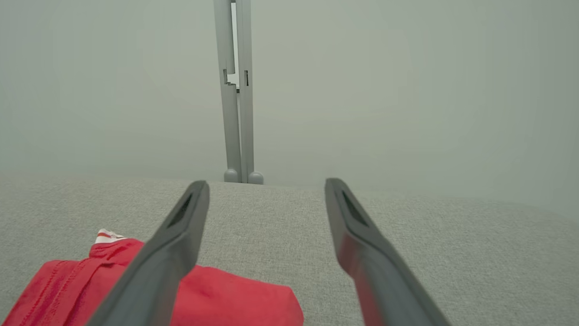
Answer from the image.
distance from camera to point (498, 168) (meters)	0.744
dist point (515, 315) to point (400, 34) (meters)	0.546
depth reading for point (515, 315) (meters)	0.261
